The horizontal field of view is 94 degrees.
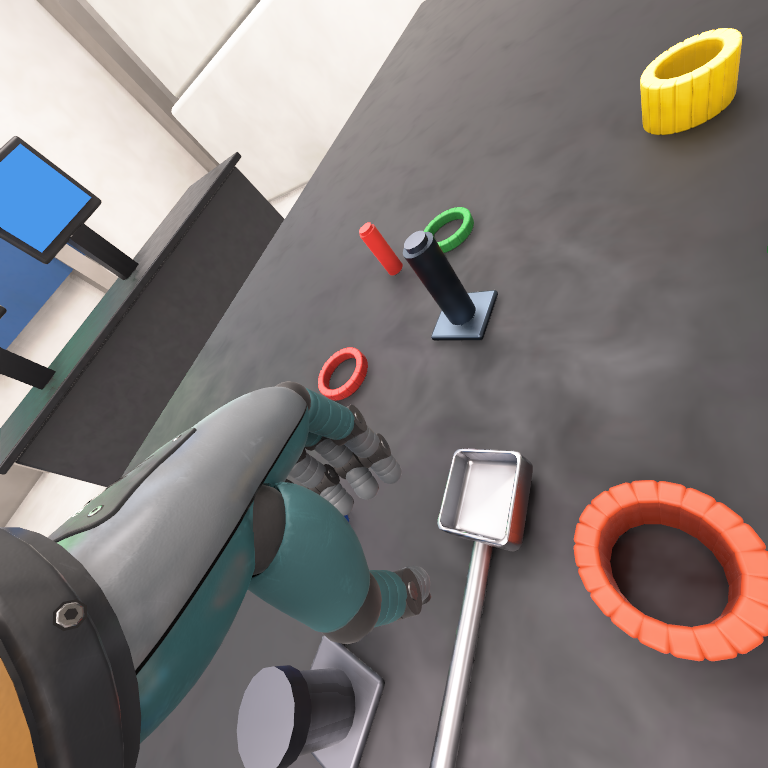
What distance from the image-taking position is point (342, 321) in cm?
44.3

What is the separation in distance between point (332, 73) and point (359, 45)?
30.8 cm

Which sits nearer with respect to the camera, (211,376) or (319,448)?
(319,448)

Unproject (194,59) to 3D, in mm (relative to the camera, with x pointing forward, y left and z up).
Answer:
(3020, 1599, 2739)

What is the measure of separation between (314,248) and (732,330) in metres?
0.546

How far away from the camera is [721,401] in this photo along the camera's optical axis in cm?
19.3

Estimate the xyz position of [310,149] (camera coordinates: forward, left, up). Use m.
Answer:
(3.266, 0.671, 2.140)

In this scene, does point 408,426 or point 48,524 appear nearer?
point 408,426

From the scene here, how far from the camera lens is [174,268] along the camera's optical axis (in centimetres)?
214.5

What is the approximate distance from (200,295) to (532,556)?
2.498 m

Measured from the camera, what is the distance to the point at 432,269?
27.1 cm

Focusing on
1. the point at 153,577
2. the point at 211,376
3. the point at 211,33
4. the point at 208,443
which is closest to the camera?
the point at 153,577

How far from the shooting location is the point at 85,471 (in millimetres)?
1902

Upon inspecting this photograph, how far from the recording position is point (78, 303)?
13.365 ft

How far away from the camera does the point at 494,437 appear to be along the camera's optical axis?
0.256 metres

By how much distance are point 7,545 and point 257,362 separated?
482 mm

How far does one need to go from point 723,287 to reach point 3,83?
5921mm

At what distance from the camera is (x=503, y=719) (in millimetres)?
179

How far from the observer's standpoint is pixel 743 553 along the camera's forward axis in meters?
0.130

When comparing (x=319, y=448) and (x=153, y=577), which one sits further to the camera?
(x=319, y=448)

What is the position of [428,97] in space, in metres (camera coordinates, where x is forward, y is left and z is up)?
(0.651, -0.081, 0.521)

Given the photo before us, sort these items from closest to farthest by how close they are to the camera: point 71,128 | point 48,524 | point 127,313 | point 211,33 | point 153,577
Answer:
point 153,577 < point 127,313 < point 211,33 < point 48,524 < point 71,128

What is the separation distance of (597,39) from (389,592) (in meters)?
0.634
